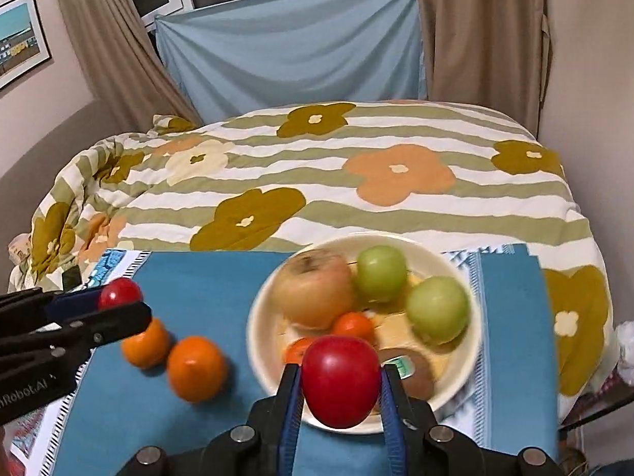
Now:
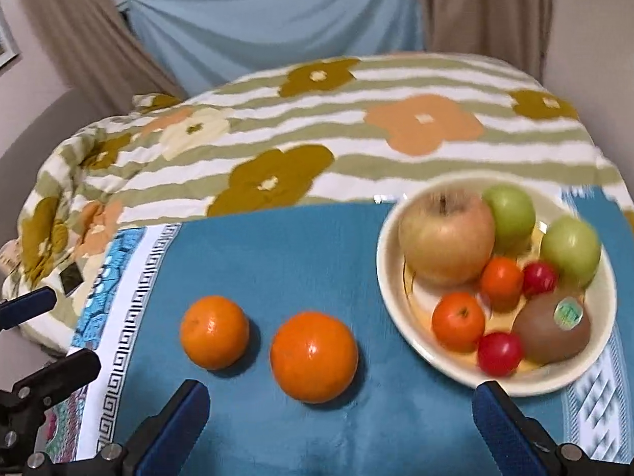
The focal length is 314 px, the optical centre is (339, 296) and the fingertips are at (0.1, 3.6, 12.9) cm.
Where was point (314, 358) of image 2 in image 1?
[189, 369]
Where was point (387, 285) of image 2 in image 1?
[255, 326]
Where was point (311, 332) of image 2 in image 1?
[191, 351]
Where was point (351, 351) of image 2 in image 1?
[219, 370]
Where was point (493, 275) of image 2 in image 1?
[342, 327]
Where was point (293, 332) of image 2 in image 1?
[183, 349]
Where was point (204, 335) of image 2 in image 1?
[134, 342]
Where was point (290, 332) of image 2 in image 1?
[179, 348]
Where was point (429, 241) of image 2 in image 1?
[286, 294]
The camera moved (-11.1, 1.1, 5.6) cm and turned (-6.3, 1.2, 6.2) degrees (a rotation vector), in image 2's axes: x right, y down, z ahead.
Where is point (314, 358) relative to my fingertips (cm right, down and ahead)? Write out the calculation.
In image 1: (189, 369)
Lens distortion: too large to triangulate
Estimated depth ≈ 18.5 cm
Right of the camera = (x - centre x) * depth / focal length = (314 - 339) * 18.5 / 314 = -1.5 cm
Down from the camera = (y - centre y) * depth / focal length = (358 - 296) * 18.5 / 314 = 3.7 cm
From the fingertips = (right, down, depth) - fingertips = (-1.5, 3.7, 18.5) - (0.1, 3.6, 12.9) = (-1.6, 0.1, 5.6) cm
Would closing now pinch that exact spot? no
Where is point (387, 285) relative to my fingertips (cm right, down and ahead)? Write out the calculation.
In image 1: (255, 326)
Lens distortion: small
Without the rotation = (255, 326) rotated by (6.3, -1.2, -6.2) degrees = (250, 301)
Disparity in x = 250 - 387 = -137 px
Pixels from centre = 250 - 339 = -89 px
Depth = (focal length * move right - pixels from centre * move ahead) / disparity = (314 * (-11.1) - (-89) * 5.6) / (-137) = (-3485.4 - (-498.4)) / (-137) = -2987 / (-137) = 21.8 cm
Right of the camera = (x - centre x) * depth / focal length = (387 - 339) * 21.8 / 314 = 3.3 cm
Down from the camera = (y - centre y) * depth / focal length = (285 - 296) * 21.8 / 314 = -0.8 cm
From the fingertips = (right, down, depth) - fingertips = (3.3, -0.8, 21.8) - (0.1, 3.6, 12.9) = (3.2, -4.4, 8.9) cm
Would closing now pinch that exact spot? no
